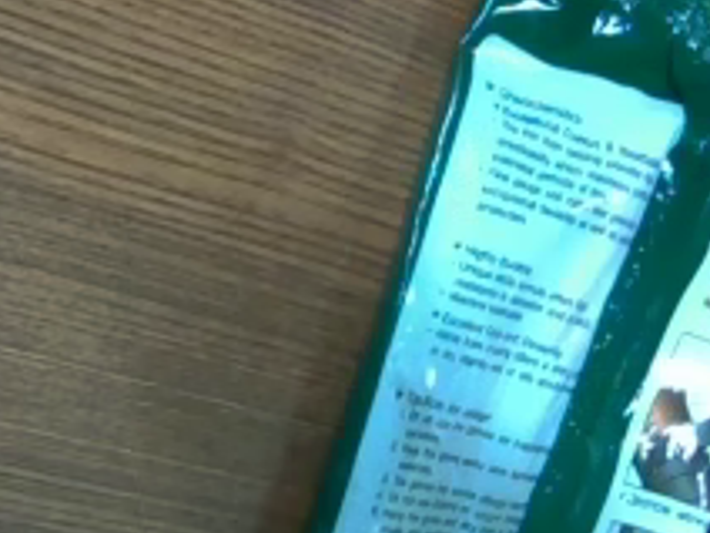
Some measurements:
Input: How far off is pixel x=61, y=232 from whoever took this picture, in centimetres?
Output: 21 centimetres
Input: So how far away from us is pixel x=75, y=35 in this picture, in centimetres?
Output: 21 centimetres
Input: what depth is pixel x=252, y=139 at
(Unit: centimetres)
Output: 23 centimetres
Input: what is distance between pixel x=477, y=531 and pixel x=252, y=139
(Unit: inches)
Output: 4 inches
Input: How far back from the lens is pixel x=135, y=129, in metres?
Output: 0.22 metres
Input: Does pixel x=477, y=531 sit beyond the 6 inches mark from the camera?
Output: Yes
